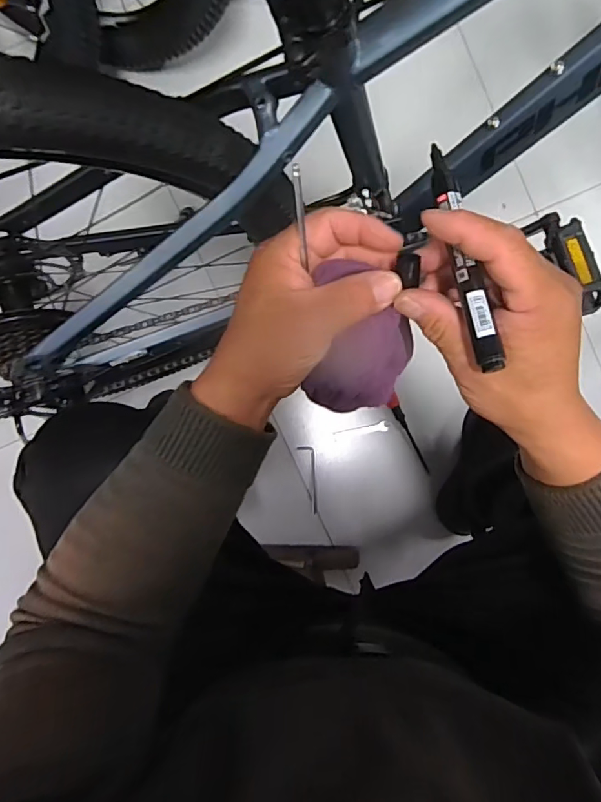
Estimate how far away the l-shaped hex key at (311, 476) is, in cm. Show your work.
Opposite edges: (299, 446), (317, 514)
Real size ≈ 12.6 cm
Size in the image = √((317 - 299)² + (514 - 446)²) = 70 px
Focal length ≈ 510 px
Distance from the camera = focal length × real size / size in the image = 510 × 12.6 / 70 = 91.8 cm
